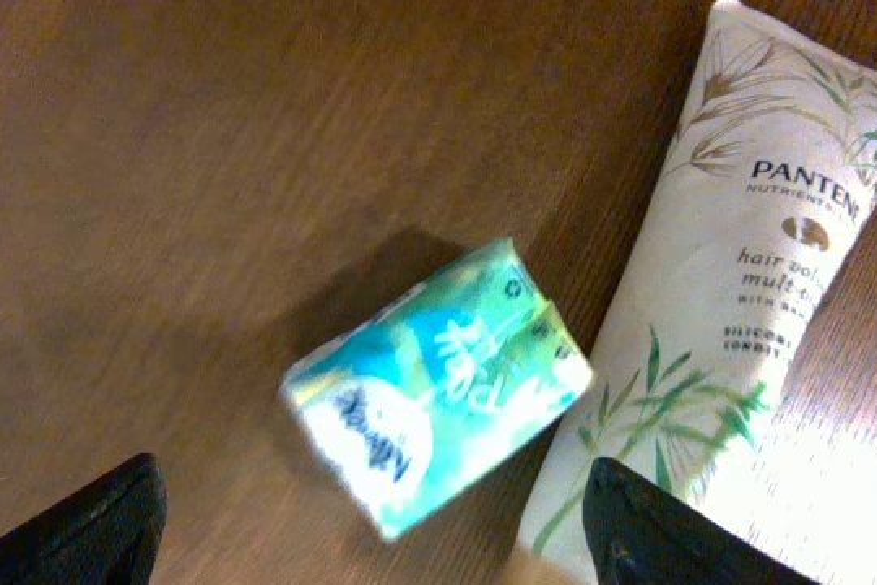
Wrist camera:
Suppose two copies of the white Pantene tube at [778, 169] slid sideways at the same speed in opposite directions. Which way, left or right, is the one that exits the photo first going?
right

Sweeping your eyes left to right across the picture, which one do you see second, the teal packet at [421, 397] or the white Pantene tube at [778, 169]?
the white Pantene tube

